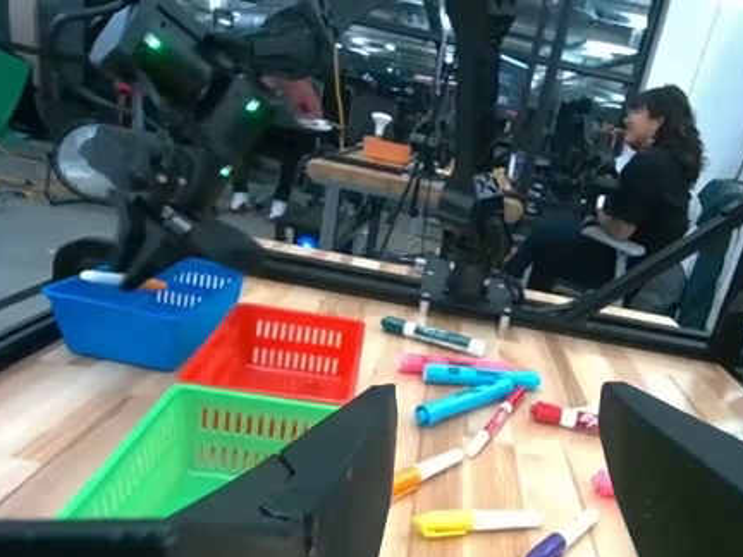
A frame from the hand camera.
Check the distance from my fingertips to the orange marker at (435, 465). No need to be exact. Tell me briefly. The distance separating the orange marker at (435, 465) from the fingertips is 31 centimetres.
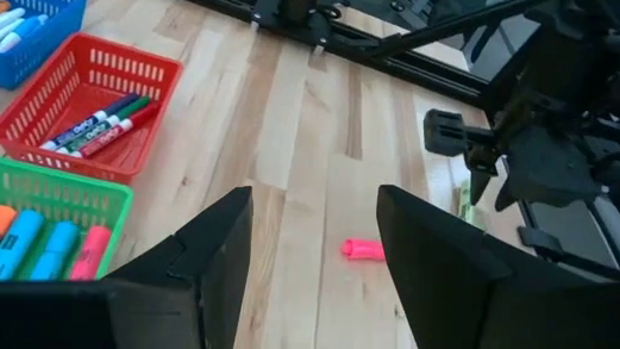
Check the distance from my fingertips to the blue marker at (4, 261). No need to be exact. Tell me briefly. The distance separating the blue marker at (4, 261) from the fingertips is 26 centimetres.
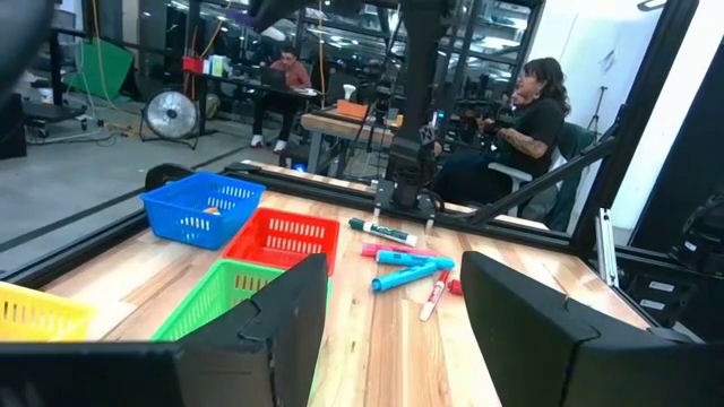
Check the distance from my fingertips to the blue marker at (401, 277). No need to be exact. Tell me briefly. The distance separating the blue marker at (401, 277) from the fingertips is 38 centimetres.
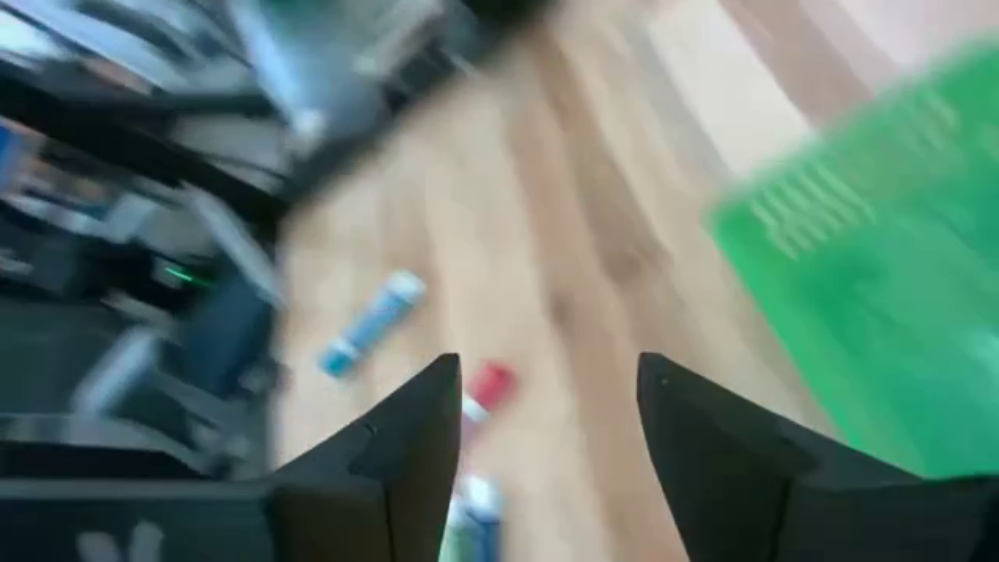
Check the distance from my fingertips to the pink marker at (490, 389). No need to be exact. Tell me briefly. The distance separating the pink marker at (490, 389) from the fingertips is 22 centimetres.
